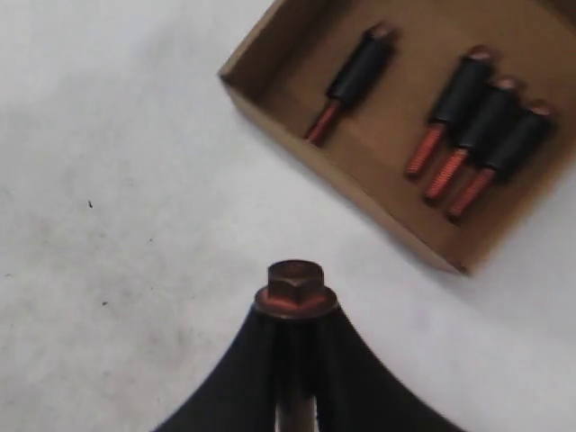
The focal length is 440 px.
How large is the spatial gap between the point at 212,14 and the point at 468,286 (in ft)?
0.671

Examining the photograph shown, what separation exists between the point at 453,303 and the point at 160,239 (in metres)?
0.166

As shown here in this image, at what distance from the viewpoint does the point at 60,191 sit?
248 millimetres

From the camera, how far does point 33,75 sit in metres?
0.245

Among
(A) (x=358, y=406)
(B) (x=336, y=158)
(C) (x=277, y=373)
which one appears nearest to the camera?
(A) (x=358, y=406)

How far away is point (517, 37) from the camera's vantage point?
239mm

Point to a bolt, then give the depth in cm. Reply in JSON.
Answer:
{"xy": [296, 286], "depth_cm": 9.5}

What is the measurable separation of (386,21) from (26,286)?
0.810 feet

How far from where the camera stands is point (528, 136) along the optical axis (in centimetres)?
22.8

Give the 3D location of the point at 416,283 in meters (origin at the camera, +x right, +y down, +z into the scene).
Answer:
(0.069, 0.048, 0.244)

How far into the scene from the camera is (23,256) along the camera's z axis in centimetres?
24.9

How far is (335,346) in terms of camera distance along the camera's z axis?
0.090 meters

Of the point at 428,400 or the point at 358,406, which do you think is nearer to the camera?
the point at 358,406

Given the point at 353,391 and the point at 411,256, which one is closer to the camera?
the point at 353,391

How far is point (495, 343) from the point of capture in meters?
0.243

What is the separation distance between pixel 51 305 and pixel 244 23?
7.47 inches

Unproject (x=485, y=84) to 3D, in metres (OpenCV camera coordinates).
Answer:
(0.102, -0.059, 0.234)

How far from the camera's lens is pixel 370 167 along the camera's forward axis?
0.791ft
